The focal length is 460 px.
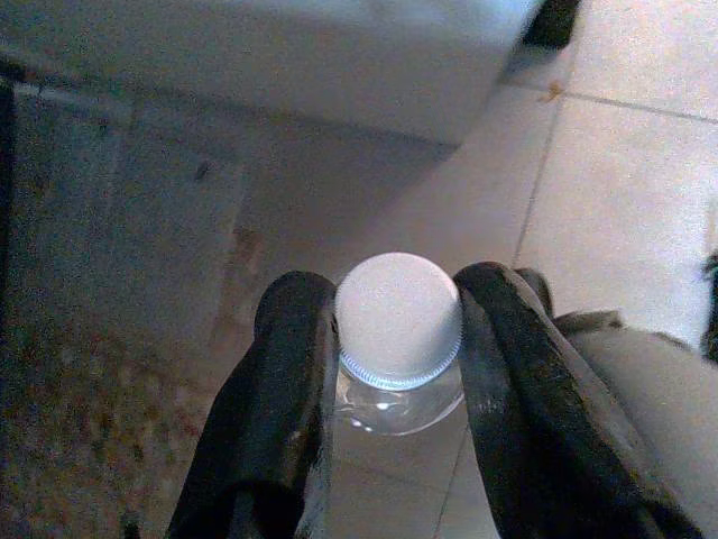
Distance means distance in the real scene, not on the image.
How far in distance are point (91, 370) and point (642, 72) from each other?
0.927m

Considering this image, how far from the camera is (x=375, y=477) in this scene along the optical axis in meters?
0.664

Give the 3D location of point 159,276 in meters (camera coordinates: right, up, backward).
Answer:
(-0.311, -0.013, -0.699)

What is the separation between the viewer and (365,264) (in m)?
0.100

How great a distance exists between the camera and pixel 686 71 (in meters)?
0.572

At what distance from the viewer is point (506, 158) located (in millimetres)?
617

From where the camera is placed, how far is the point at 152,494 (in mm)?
768

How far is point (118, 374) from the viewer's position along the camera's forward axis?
74.3 centimetres

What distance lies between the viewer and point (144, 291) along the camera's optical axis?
708 mm

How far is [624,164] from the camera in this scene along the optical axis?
23.40 inches

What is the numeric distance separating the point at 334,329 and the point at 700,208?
0.667 m

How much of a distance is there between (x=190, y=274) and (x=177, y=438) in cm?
27.3

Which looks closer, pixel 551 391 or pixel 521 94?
pixel 551 391

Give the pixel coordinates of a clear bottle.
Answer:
(399, 326)

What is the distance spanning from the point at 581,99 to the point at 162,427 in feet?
2.591

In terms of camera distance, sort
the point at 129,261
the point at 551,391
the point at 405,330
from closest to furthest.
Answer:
the point at 551,391, the point at 405,330, the point at 129,261

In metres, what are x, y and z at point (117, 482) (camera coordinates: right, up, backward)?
(-0.421, -0.367, -0.780)

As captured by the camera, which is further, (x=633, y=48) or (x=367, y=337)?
(x=633, y=48)
